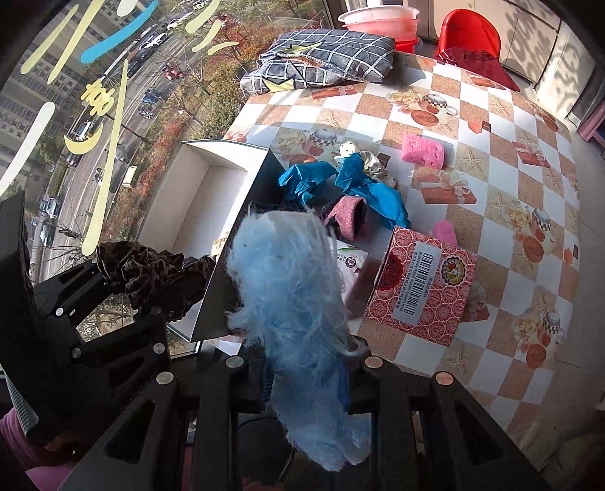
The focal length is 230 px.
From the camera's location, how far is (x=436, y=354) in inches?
10.71

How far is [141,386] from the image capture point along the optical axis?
0.086m

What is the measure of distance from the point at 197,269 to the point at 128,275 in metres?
0.055

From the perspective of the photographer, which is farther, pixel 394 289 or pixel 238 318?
pixel 394 289

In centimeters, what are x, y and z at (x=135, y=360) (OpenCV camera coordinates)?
(-9.2, 5.6, 9.3)

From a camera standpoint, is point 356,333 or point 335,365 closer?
point 335,365

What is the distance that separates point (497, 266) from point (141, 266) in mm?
415

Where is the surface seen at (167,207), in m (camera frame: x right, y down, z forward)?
(-0.260, -0.097, 0.379)

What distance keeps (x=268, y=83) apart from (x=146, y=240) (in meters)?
0.410

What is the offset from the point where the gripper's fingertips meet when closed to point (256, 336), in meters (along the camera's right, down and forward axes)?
(-0.023, -0.001, -0.031)

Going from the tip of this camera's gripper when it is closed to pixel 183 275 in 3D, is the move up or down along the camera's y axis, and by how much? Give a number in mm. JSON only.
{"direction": "up", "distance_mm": 24}

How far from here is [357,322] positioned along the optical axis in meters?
0.314

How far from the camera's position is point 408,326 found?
16.0cm

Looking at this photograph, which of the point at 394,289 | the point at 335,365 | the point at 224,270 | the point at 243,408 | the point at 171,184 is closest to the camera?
the point at 243,408

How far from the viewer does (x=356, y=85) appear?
38.2 cm

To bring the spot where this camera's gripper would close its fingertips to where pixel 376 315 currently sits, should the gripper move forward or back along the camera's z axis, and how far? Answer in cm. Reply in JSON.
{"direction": "forward", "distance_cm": 4.0}

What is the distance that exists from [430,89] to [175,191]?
1.818 feet

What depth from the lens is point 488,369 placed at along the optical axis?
0.239 m

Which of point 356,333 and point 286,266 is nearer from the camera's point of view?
point 286,266

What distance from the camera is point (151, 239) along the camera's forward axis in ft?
1.207

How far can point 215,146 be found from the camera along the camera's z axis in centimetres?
34.4

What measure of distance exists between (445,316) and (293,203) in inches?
9.92

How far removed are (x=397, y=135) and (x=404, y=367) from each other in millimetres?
372

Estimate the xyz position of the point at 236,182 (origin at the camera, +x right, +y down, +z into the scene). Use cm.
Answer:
(-12.9, -14.2, 40.9)

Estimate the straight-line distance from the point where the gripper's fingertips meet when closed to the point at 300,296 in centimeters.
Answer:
3.9

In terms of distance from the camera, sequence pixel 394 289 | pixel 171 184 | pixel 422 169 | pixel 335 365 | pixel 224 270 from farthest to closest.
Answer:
pixel 171 184
pixel 422 169
pixel 224 270
pixel 394 289
pixel 335 365

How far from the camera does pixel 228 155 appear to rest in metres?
0.367
